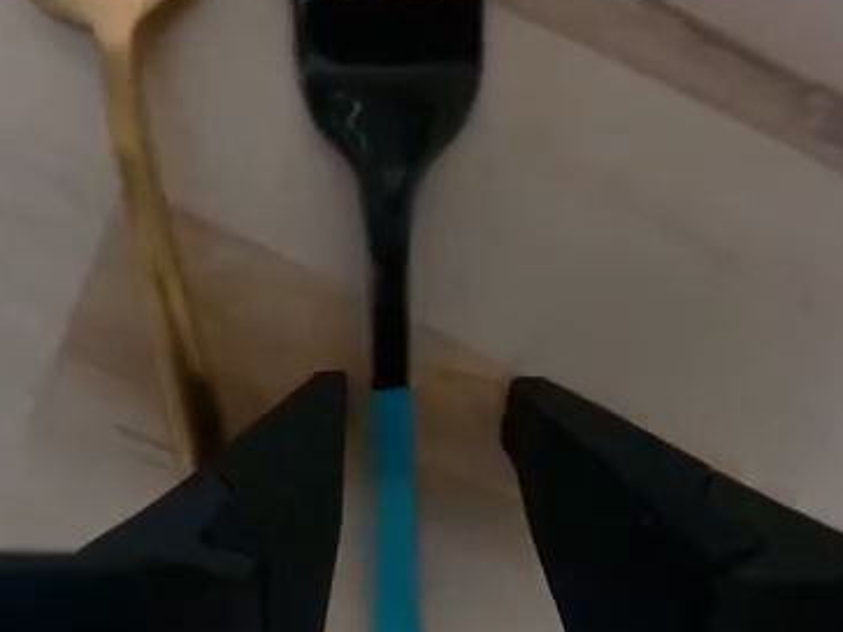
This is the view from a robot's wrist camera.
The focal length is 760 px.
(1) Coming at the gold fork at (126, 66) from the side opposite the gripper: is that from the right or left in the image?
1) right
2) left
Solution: 2
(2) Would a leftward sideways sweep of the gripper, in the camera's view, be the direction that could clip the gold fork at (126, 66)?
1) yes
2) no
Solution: 1
